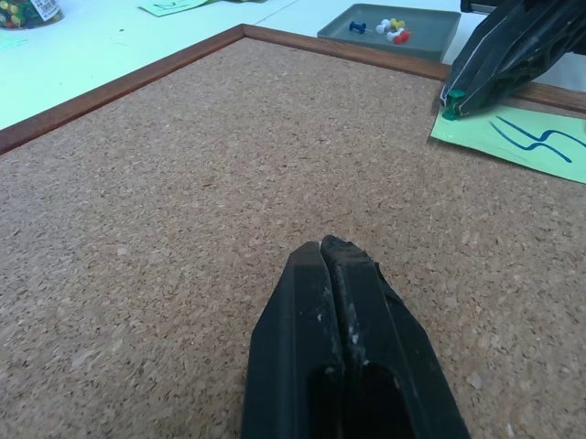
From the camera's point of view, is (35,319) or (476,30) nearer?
(35,319)

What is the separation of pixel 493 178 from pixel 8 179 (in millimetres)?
195

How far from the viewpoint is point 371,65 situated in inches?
8.37

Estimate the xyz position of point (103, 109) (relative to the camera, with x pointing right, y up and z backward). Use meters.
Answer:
(-0.100, 0.059, -0.188)

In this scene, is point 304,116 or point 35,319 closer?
point 35,319

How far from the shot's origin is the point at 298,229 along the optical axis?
0.399 feet

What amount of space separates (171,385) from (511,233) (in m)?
0.111

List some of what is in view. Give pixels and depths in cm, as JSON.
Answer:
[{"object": "grey tray", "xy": [339, 26], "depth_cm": 28.1}]

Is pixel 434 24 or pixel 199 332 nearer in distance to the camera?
pixel 199 332

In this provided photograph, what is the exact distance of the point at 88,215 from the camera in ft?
0.429

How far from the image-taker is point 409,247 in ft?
0.375

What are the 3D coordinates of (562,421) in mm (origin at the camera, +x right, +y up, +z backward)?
(60, -44, -79)

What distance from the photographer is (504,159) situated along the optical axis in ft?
0.469

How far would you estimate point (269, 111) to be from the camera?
178 millimetres

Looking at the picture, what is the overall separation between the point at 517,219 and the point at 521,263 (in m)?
0.019

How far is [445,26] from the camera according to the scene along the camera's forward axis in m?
0.276

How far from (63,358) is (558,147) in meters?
0.190

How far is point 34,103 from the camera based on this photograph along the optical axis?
0.217 metres
